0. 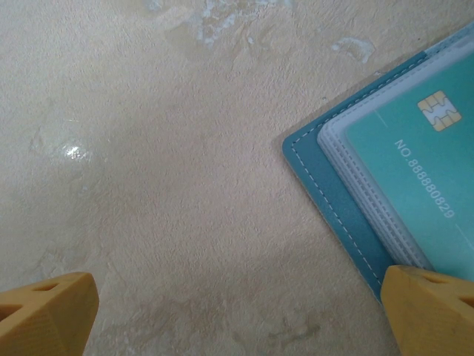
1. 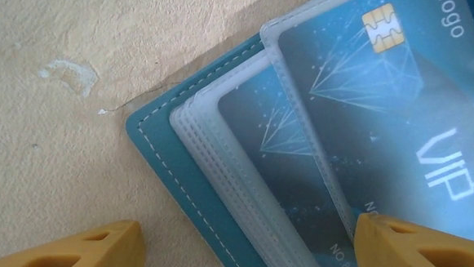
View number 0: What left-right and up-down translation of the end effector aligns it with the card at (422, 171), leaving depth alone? right by 60 mm and up by 33 mm
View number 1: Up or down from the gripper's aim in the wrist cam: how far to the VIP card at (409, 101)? up by 36 mm
